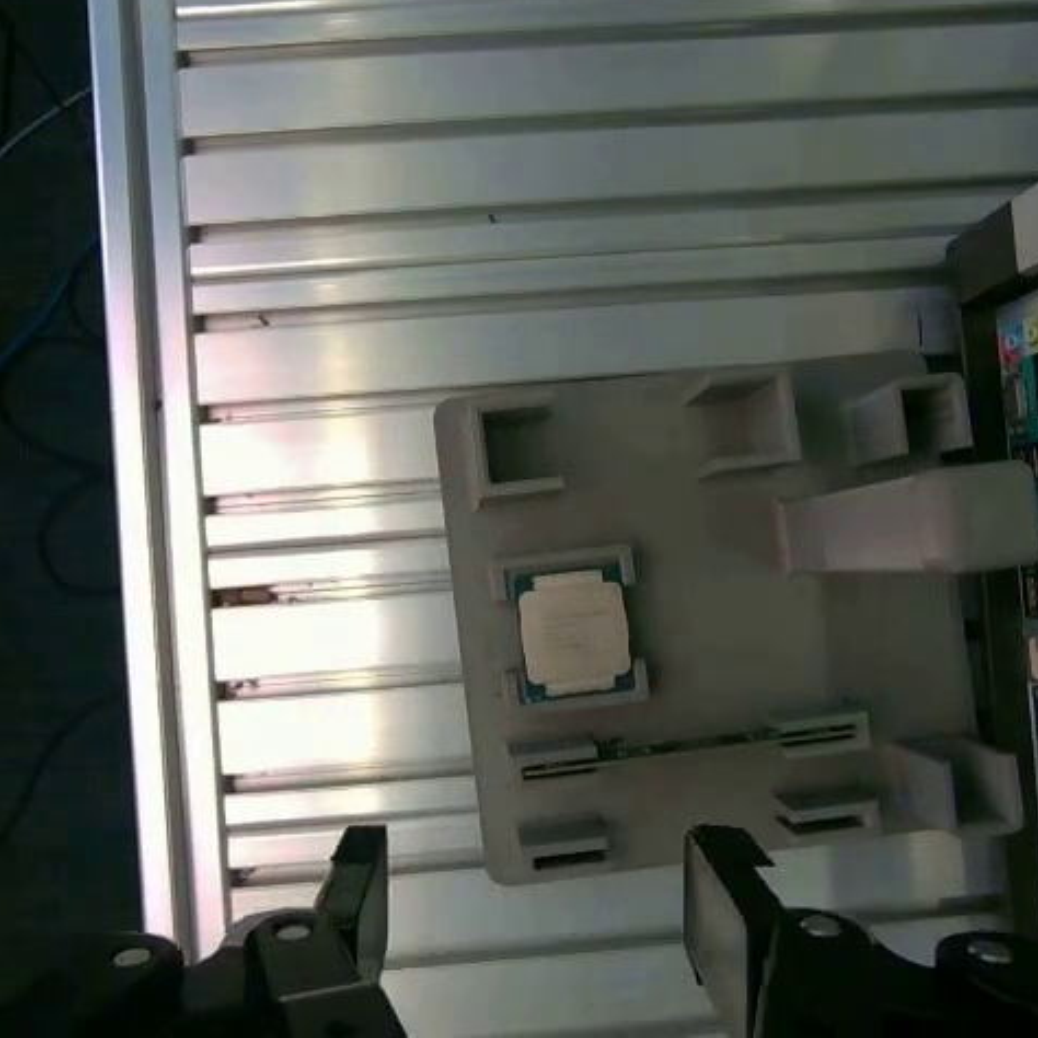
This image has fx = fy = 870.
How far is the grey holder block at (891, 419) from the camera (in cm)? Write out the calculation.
Actual span ~ 4.6 cm
Endpoints: (848, 425), (967, 409)
Span in pixels = sqrt((967 - 848)**2 + (425 - 409)**2) = 120 px
Distance from the camera = focal length * actual span / span in pixels = 870 * 4.6 / 120 = 33.3 cm
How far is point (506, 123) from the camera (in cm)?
38.4
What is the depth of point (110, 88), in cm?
37.7
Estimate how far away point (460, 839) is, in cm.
36.9
